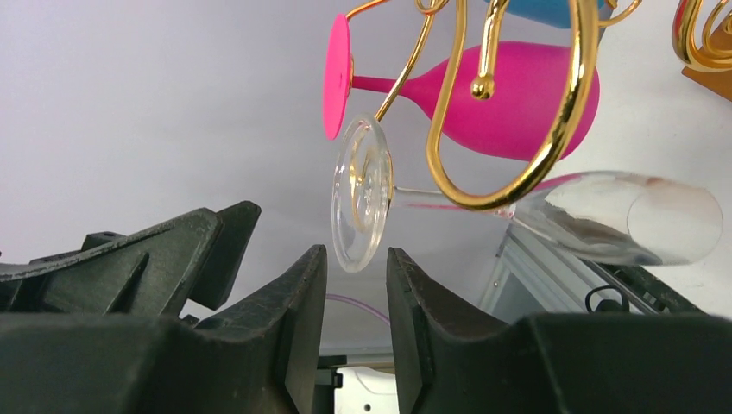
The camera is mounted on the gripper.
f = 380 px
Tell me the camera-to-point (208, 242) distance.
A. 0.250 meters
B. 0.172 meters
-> B
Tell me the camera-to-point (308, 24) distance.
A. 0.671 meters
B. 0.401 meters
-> B
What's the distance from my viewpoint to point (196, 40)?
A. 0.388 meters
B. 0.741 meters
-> A
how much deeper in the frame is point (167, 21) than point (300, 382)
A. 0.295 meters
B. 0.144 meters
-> A
